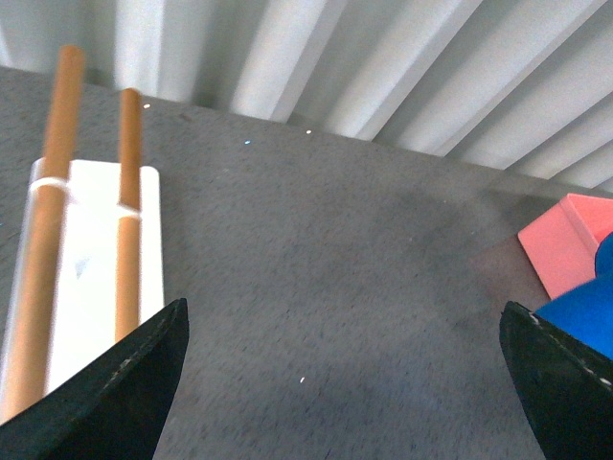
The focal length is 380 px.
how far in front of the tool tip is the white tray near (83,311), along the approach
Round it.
approximately 0.16 meters
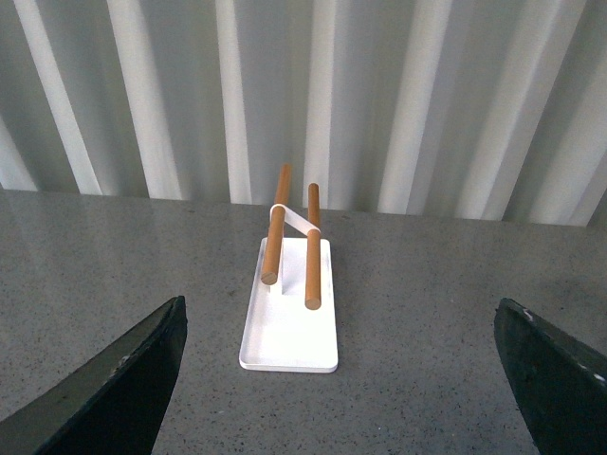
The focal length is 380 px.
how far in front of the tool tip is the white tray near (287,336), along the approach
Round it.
approximately 0.25 meters
